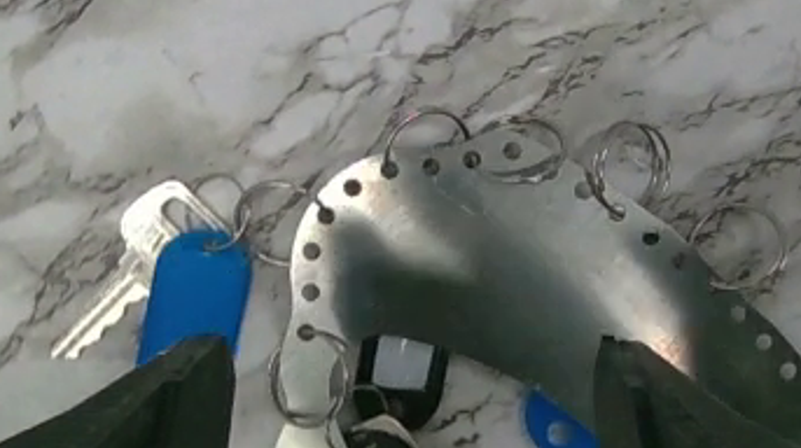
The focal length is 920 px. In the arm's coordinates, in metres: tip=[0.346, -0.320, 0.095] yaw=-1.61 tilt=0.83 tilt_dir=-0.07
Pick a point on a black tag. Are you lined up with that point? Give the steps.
Black tag: at (395, 374)
Where the gripper would land if lowered straight down: (417, 309)
Error right in the image ≈ -0.005 m
Error up in the image ≈ -0.016 m
Image right, in the arm's axes = (cos(yaw), sin(yaw)) = (cos(-1.61), sin(-1.61)) = (-0.039, -0.999)
Image up, in the arm's axes = (-sin(yaw), cos(yaw)) = (0.999, -0.039)
Move = error right × image right + error up × image up = -0.005 × (-0.039, -0.999) + (-0.016) × (0.999, -0.039) = (-0.016, 0.006) m
Target = tip + move = (0.346, -0.320) + (-0.016, 0.006) = (0.330, -0.314) m
Length of the move = √((-0.016)² + 0.006²) = 0.017 m
Lined up (within 0.02 m)? 0.017 < 0.02, so yes
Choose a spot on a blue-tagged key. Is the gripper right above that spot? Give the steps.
Blue-tagged key: at (190, 292)
Where the gripper would land if lowered straight down: (417, 309)
Error right in the image ≈ -0.054 m
Error up in the image ≈ 0.005 m
Image right, in the arm's axes = (cos(yaw), sin(yaw)) = (cos(-1.61), sin(-1.61)) = (-0.039, -0.999)
Image up, in the arm's axes = (-sin(yaw), cos(yaw)) = (0.999, -0.039)
Move = error right × image right + error up × image up = -0.054 × (-0.039, -0.999) + 0.005 × (0.999, -0.039) = (0.007, 0.054) m
Target = tip + move = (0.346, -0.320) + (0.007, 0.054) = (0.353, -0.266) m
Length of the move = √(0.007² + 0.054²) = 0.054 m
Lined up (within 0.02 m)? 0.054 ≥ 0.02, so no
